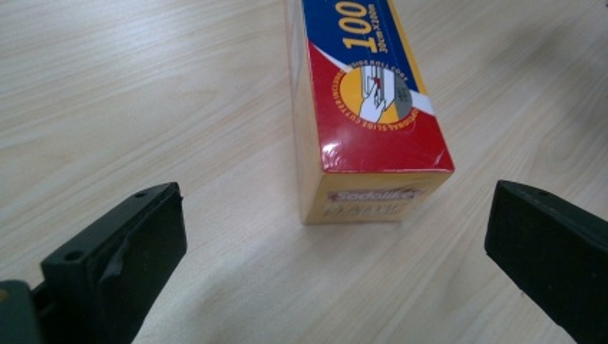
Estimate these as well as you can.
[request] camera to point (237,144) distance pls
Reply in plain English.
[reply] About 17 centimetres.
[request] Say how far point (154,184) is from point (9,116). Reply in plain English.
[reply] roughly 8 centimetres
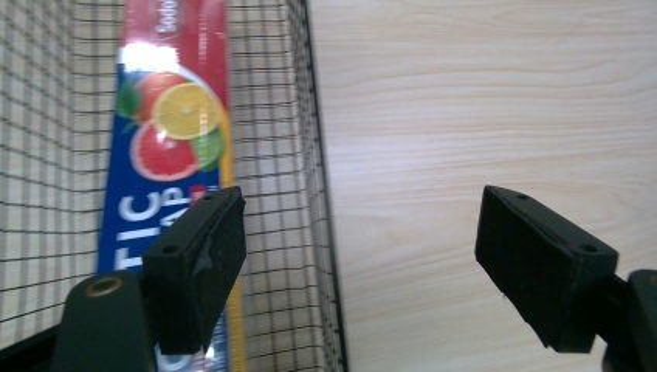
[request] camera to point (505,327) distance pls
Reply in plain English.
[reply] About 25 centimetres.
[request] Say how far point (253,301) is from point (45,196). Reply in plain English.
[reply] roughly 14 centimetres
